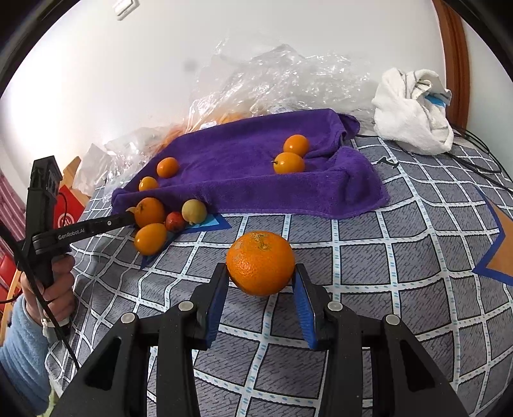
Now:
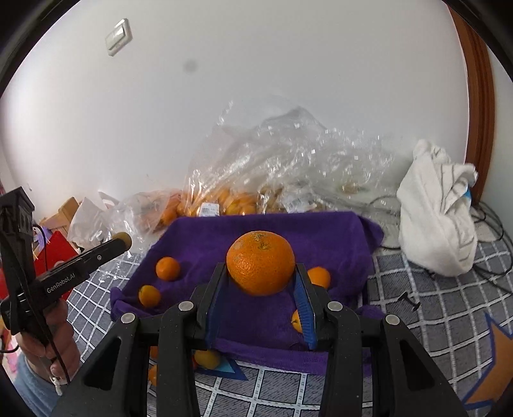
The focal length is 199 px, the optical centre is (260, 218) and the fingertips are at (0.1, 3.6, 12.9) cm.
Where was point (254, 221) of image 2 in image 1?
[244, 125]
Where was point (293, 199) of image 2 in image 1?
[279, 107]
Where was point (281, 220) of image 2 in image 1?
[268, 121]
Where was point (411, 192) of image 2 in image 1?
[381, 93]
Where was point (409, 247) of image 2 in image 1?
[382, 126]
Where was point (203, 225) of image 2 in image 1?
[200, 138]
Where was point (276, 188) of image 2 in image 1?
[266, 107]
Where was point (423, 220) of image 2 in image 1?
[391, 105]
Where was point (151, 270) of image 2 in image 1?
[152, 171]
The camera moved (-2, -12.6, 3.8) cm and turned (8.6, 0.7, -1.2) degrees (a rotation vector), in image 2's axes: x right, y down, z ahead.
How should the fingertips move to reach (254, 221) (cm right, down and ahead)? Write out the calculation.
In image 1: (244, 125)
Lens distortion: too large to triangulate
Estimated depth ~ 32.0 cm
Right of the camera = (x - centre x) * depth / focal length = (254 - 260) * 32.0 / 199 = -1.0 cm
Down from the camera = (y - centre y) * depth / focal length = (221 - 218) * 32.0 / 199 = 0.5 cm
Offset = (right, down, depth) - fingertips = (-1.0, 0.5, 32.0) - (0.1, 3.6, 12.9) = (-1.1, -3.1, 19.1) cm
Would the fingertips close on that exact spot? no
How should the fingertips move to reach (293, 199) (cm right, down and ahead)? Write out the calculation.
In image 1: (279, 107)
Lens distortion: too large to triangulate
Estimated depth ~ 32.8 cm
Right of the camera ~ 5.6 cm
Down from the camera ~ -3.2 cm
Offset = (right, down, depth) - fingertips = (5.6, -3.2, 32.8) - (0.1, 3.6, 12.9) = (5.5, -6.8, 19.9) cm
Would the fingertips close on that exact spot? no
